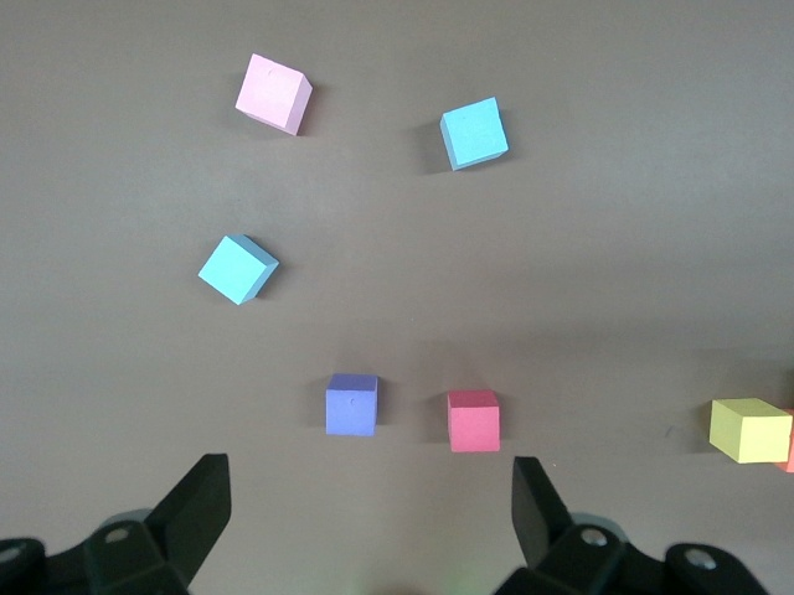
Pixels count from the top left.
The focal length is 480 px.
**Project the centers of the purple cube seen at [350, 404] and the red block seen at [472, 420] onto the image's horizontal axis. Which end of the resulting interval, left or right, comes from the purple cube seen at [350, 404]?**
left

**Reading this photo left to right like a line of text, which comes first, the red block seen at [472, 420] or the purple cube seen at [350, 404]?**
the purple cube

